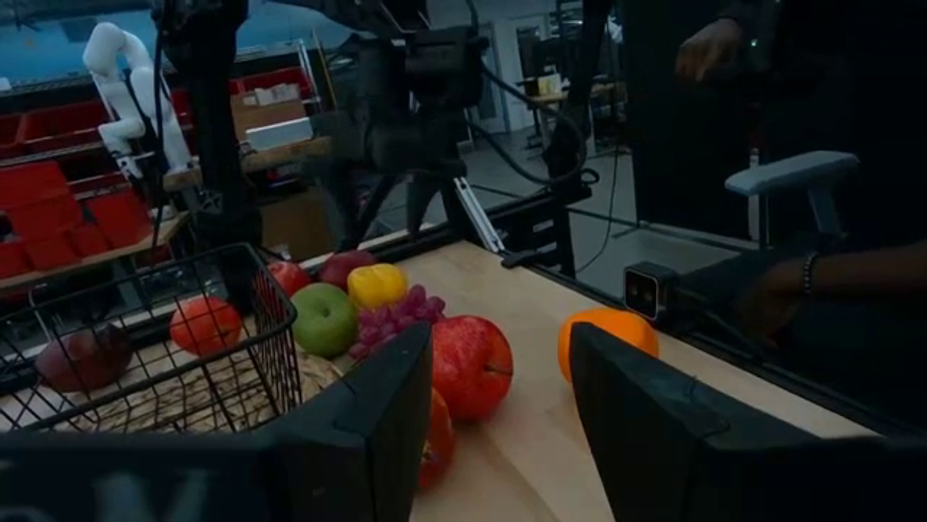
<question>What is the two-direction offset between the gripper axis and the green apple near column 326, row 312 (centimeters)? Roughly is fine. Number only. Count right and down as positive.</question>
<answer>-16, 17</answer>
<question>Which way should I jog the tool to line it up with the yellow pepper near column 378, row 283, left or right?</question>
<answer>left</answer>
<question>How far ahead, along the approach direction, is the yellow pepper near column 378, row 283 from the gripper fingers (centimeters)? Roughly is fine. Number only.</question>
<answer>41</answer>
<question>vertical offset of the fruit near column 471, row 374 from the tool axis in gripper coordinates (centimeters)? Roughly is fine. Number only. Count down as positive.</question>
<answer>14</answer>
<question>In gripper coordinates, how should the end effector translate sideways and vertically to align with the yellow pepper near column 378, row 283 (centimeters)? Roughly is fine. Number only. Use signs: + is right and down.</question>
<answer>-11, 15</answer>
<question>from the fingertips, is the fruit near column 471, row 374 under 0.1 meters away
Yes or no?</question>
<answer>No.</answer>
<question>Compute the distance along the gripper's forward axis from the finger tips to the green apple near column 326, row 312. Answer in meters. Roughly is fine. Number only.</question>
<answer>0.36</answer>
